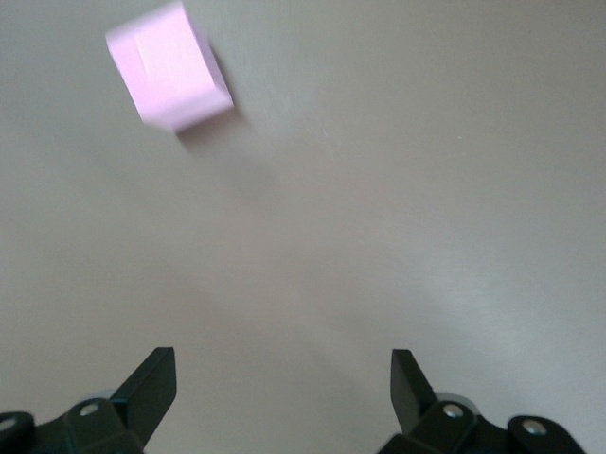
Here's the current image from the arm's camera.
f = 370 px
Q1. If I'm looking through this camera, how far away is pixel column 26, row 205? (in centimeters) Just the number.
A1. 34

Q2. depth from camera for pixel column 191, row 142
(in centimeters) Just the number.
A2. 33

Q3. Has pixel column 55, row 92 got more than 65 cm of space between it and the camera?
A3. no

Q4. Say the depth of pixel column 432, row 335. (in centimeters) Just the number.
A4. 35

